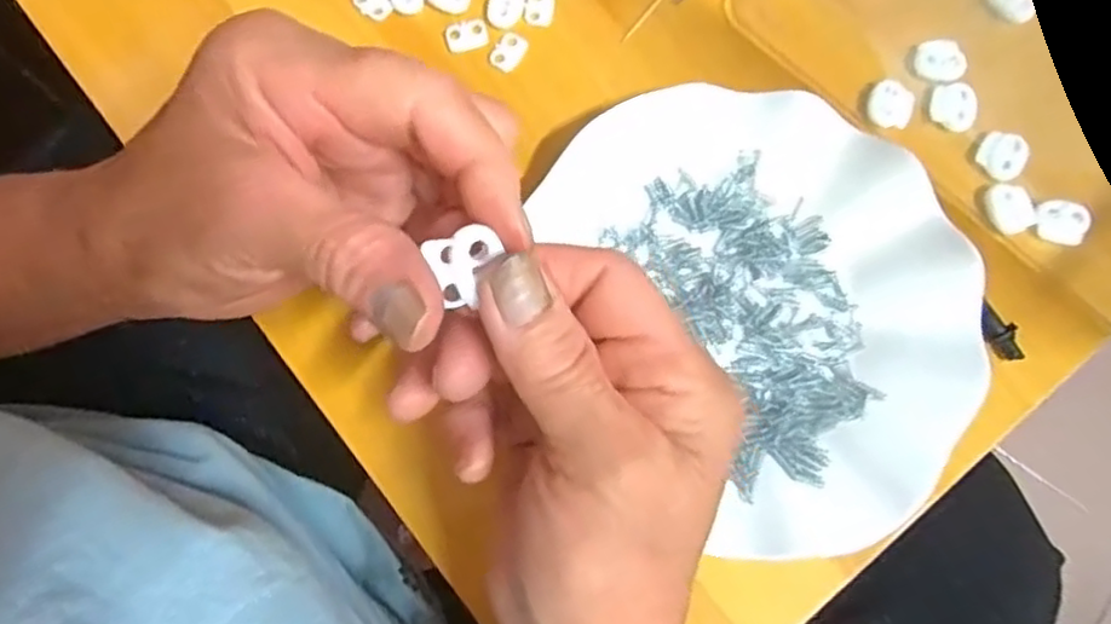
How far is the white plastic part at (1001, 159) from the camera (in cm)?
33.2
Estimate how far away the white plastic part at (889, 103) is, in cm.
33.9
